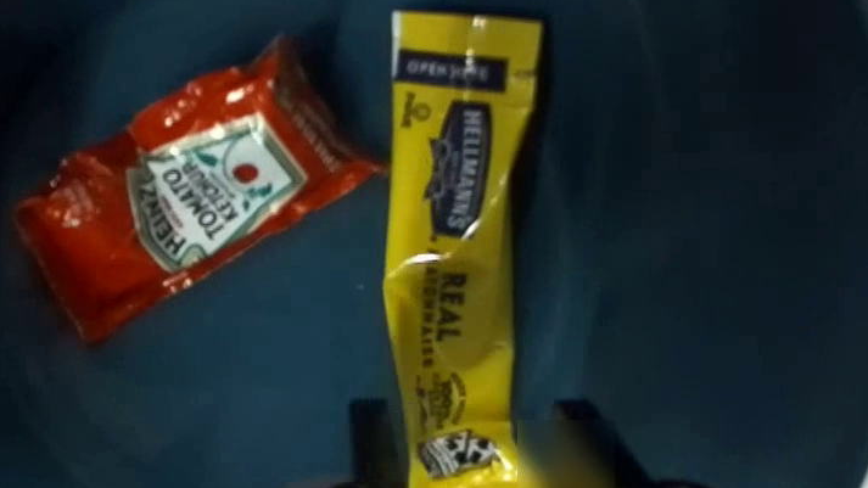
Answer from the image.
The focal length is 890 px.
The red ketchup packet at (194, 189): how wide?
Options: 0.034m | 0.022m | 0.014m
0.034m
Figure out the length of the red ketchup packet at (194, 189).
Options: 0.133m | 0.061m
0.061m
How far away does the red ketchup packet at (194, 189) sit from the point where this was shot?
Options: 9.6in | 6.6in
6.6in
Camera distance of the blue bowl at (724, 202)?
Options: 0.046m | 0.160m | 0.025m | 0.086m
0.160m
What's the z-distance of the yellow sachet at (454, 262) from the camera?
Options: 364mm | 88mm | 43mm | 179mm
179mm
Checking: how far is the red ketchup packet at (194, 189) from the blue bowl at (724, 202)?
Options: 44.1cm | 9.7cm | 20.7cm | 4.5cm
9.7cm
